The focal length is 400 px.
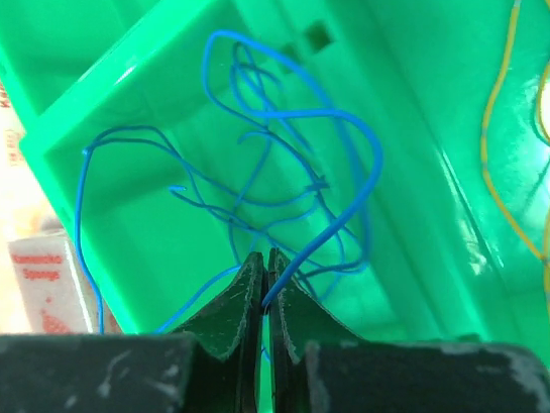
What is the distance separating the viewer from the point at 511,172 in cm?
15.6

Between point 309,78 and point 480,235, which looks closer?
point 309,78

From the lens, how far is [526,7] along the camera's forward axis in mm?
141

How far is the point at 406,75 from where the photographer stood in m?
0.163

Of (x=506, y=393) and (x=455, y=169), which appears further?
(x=455, y=169)

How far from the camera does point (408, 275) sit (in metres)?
0.105

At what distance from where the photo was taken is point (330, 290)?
0.206 m

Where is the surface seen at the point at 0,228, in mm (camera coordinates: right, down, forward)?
(-229, 19, 328)

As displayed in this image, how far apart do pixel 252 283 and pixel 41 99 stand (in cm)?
12.6

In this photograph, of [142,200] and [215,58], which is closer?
[215,58]

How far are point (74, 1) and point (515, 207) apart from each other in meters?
0.226

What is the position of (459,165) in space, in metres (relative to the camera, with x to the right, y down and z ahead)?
(0.077, -0.017, 0.163)

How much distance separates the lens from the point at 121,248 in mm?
168

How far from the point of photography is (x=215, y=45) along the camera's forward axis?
0.132m

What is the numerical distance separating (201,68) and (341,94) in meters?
0.070

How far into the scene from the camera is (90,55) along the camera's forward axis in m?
0.195

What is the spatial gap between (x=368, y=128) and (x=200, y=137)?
0.136 m
